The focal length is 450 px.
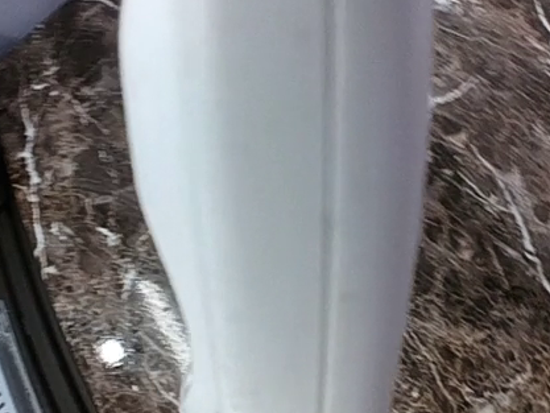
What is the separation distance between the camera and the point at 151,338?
1.105 feet

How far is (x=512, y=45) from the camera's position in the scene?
13.47 inches

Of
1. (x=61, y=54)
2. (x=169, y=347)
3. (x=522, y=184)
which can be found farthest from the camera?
(x=61, y=54)

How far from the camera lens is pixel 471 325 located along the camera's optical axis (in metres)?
0.28

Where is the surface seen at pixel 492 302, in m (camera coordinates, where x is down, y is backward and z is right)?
(0.065, -0.279, 0.148)

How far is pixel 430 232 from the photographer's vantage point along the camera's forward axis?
0.31 metres

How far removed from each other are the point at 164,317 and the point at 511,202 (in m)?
0.28

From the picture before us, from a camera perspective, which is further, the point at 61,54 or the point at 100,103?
the point at 61,54

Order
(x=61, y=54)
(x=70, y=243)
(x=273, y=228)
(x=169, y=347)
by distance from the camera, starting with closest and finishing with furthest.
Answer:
1. (x=273, y=228)
2. (x=169, y=347)
3. (x=70, y=243)
4. (x=61, y=54)

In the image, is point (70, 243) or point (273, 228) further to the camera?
point (70, 243)

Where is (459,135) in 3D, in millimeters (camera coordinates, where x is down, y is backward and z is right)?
(-55, -328, 143)

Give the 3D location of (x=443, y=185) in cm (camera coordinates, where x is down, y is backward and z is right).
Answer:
(-1.6, -31.8, 12.4)

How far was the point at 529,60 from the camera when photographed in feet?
1.09

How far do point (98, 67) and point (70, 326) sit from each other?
28.4 cm

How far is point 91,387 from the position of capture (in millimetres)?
334

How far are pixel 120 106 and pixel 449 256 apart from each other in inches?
13.34

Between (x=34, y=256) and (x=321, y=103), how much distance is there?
436 millimetres

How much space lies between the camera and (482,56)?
34.7 cm

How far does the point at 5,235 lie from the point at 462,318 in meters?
0.44

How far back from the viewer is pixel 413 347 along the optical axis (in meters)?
0.28

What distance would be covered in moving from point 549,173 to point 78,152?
42.9cm

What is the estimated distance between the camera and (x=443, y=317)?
0.28 meters

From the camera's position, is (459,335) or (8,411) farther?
(8,411)
